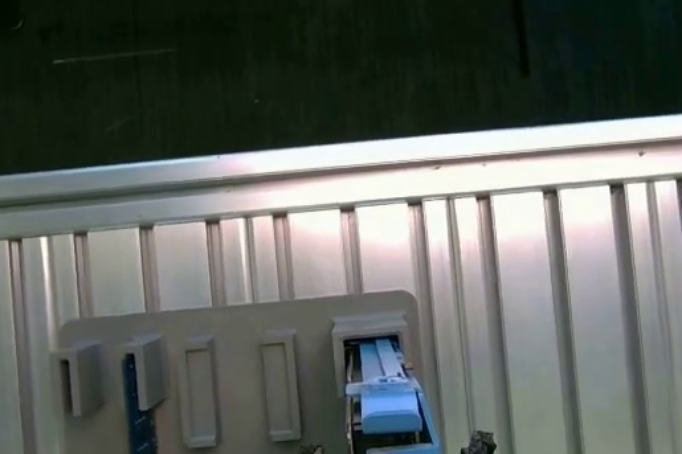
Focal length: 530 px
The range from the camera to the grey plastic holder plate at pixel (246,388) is 0.29 metres.
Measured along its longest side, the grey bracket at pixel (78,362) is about 0.04 metres.
